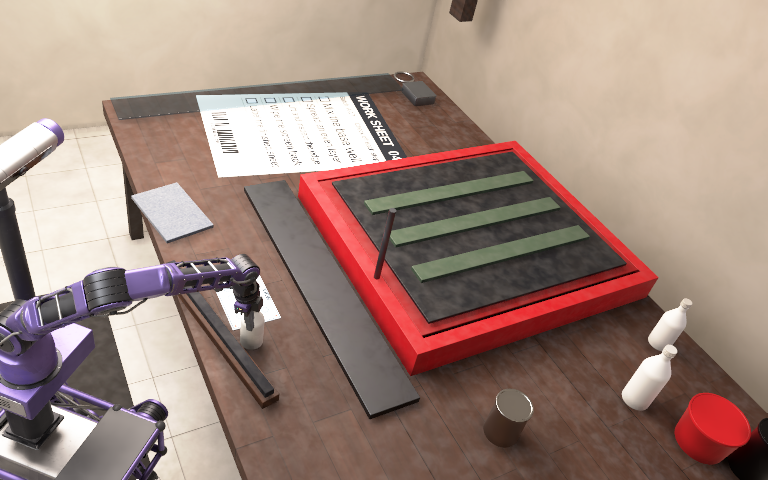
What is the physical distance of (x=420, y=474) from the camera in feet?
5.922

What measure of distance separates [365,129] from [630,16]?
139.6 cm

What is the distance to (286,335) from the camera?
208.0 centimetres

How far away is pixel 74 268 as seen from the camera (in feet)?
10.200

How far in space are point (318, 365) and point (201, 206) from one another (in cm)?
83.0

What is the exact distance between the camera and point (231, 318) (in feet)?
6.842

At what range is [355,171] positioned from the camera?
261.3cm

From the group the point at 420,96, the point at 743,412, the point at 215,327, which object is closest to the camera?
the point at 215,327

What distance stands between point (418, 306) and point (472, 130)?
1.391 metres

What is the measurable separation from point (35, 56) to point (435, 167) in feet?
7.674

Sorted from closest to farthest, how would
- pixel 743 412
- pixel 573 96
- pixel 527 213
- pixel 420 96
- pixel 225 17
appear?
pixel 743 412
pixel 527 213
pixel 420 96
pixel 573 96
pixel 225 17

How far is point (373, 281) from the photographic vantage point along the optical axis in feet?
7.125

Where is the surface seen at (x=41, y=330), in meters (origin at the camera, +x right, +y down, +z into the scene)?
(-0.798, 0.211, 1.537)

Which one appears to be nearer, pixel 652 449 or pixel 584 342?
pixel 652 449

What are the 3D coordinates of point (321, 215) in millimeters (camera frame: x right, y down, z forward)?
(-230, -90, 2428)

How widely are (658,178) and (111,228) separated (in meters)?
2.734

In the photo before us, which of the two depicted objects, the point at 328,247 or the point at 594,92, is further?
the point at 594,92

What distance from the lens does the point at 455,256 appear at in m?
2.289

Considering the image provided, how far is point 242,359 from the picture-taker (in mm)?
1916

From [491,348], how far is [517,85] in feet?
7.375

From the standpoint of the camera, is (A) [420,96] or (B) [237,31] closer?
(A) [420,96]

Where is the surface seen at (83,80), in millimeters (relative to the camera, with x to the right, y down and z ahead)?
(-1704, -904, 3739)

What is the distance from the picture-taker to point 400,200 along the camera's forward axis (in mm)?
2471
